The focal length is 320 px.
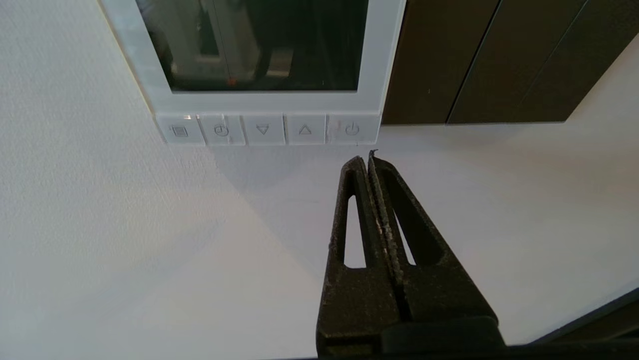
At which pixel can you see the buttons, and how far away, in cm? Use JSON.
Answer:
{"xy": [267, 130], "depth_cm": 12.7}

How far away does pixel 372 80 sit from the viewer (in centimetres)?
11.4

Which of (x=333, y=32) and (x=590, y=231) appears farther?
(x=590, y=231)

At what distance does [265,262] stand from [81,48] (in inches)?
6.91

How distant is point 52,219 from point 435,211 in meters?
0.240

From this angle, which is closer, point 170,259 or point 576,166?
point 576,166

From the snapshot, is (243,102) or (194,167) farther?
(194,167)

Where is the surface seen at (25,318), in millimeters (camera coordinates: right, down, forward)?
(-262, 121, 283)

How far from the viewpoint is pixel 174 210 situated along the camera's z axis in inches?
7.72

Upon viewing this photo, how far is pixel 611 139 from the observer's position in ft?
0.584

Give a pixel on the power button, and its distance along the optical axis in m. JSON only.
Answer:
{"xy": [351, 129], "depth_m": 0.128}

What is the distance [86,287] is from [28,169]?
13.2 cm

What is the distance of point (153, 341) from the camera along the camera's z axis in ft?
1.129

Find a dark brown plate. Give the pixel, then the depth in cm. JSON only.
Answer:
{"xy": [449, 59], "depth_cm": 12.0}

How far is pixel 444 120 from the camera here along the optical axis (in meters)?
0.141

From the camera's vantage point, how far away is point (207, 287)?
269mm

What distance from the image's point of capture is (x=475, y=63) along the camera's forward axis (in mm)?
121

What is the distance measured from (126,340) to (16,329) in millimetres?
92

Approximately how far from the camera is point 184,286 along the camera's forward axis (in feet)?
0.867

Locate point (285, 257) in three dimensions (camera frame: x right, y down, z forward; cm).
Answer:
(-2.7, 5.8, 24.3)
